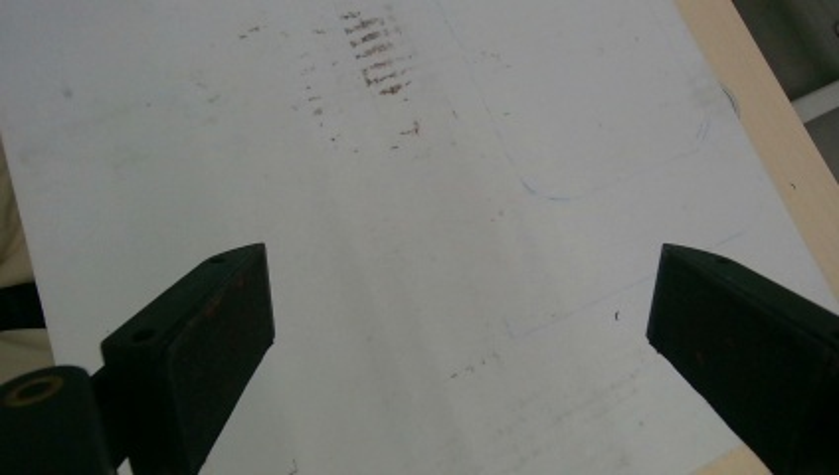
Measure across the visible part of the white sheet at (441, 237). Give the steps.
Real span ~ 53.4 cm
Edges: (28, 237), (800, 237)
Apparent span = 800 - 28 = 772 px
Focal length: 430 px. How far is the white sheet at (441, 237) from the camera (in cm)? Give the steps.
Depth = focal length * real span / apparent span = 430 * 53.4 / 772 = 29.7 cm
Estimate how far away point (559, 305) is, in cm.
29.0
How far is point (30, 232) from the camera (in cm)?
24.9
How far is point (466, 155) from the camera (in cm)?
30.3
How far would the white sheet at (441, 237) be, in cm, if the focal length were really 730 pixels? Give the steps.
Depth = focal length * real span / apparent span = 730 * 53.4 / 772 = 50.5 cm
